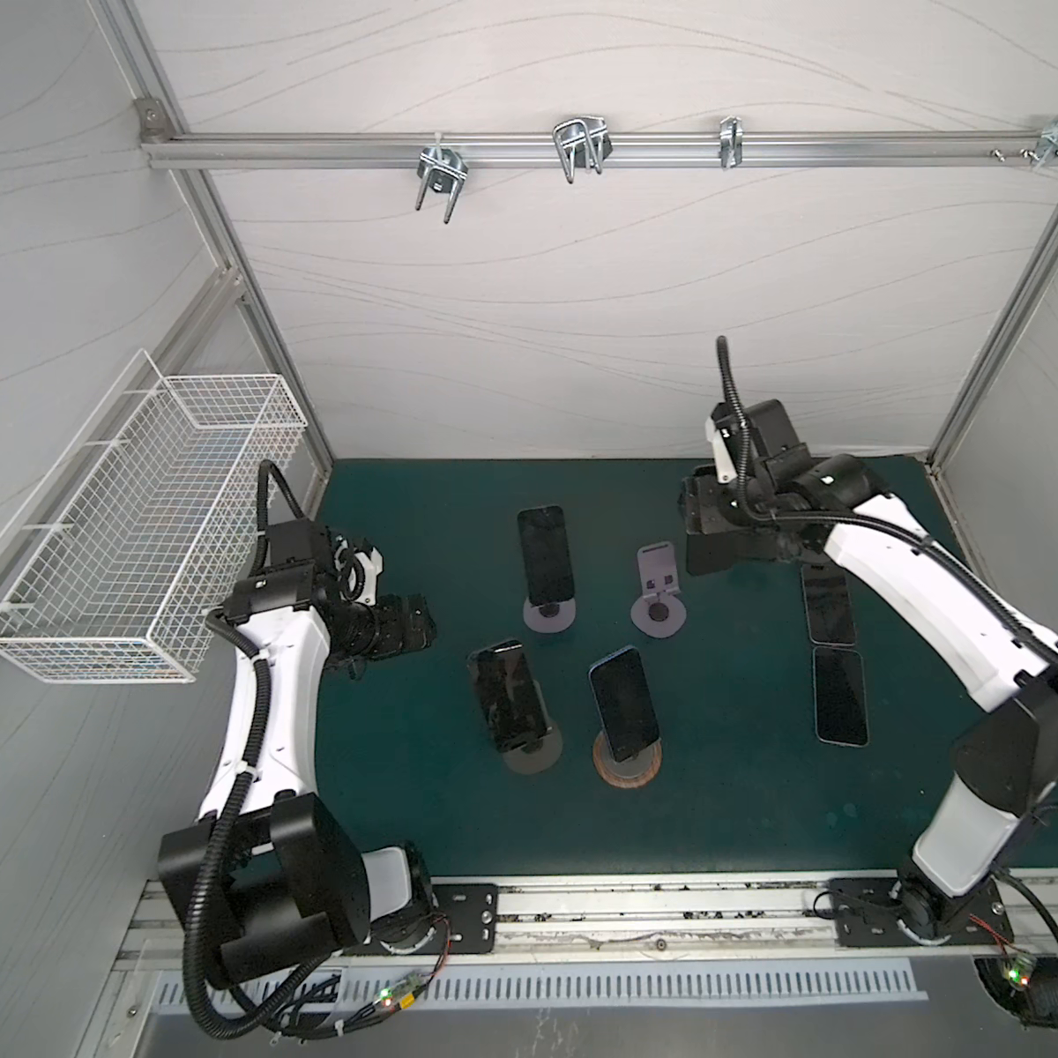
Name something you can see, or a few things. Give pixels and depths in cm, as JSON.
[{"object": "blue edged phone", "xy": [620, 690], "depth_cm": 78.4}, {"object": "small metal hook", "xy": [731, 149], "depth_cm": 80.2}, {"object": "aluminium cross rail", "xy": [1055, 148], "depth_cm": 79.2}, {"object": "back left black phone", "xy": [547, 560], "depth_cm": 96.0}, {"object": "dark grey round stand", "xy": [539, 756], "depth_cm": 87.9}, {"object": "copper base phone stand", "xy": [637, 770], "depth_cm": 86.3}]
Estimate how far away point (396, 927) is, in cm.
68.8
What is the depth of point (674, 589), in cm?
98.7
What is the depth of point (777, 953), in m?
0.74
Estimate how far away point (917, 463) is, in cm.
126.5
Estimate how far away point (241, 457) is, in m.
0.68
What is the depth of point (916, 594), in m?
0.51
